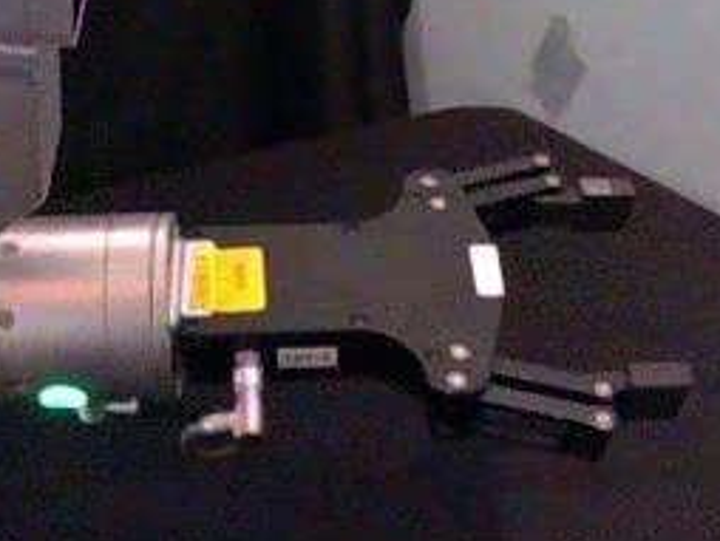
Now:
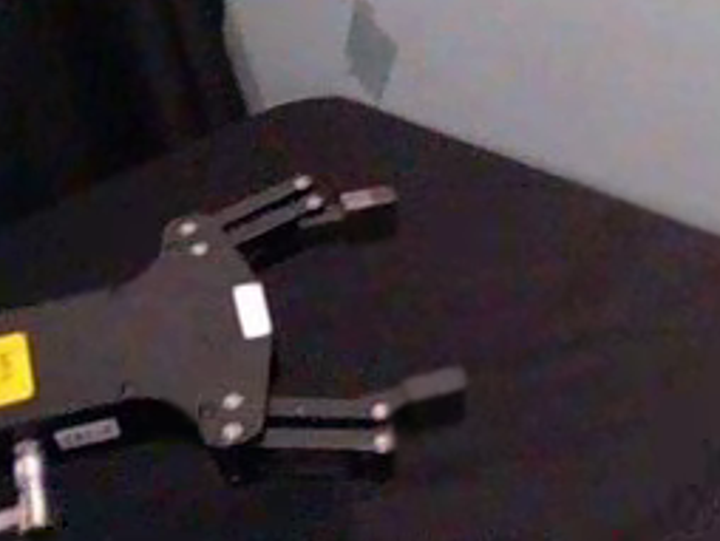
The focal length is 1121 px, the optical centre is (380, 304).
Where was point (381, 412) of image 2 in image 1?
[604, 390]
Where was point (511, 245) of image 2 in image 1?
[680, 279]
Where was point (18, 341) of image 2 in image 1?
[255, 255]
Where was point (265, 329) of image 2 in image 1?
[497, 291]
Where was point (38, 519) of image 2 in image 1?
[252, 428]
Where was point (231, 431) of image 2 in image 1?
[455, 380]
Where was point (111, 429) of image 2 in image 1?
[330, 357]
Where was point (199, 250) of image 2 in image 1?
[438, 204]
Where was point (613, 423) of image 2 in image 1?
out of view
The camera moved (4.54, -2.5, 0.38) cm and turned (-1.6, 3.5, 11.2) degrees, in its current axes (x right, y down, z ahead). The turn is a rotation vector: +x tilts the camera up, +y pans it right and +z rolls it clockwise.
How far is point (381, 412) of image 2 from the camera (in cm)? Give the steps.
In image 1: (604, 390)
Lens distortion: small
With the camera's turn undone = (604, 390) rotated by (1.6, -3.5, -11.2) degrees = (543, 320)
Disparity in x = 543 - 381 = 162 px
Pixels from centre = 543 - 380 = 163 px
Depth = (focal length · move right - pixels from centre · move ahead) / disparity = (1121 · 4.54 - 163 · 0.38) / 162 = (5089.34 - 61.94) / 162 = 5027.4 / 162 = 31.0 cm
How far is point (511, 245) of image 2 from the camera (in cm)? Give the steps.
In image 1: (680, 279)
Lens distortion: small
With the camera's turn undone = (680, 279) rotated by (1.6, -3.5, -11.2) degrees = (595, 198)
Disparity in x = 595 - 511 = 84 px
Pixels from centre = 595 - 380 = 215 px
Depth = (focal length · move right - pixels from centre · move ahead) / disparity = (1121 · 4.54 - 215 · 0.38) / 84 = (5089.34 - 81.7) / 84 = 5007.64 / 84 = 59.6 cm
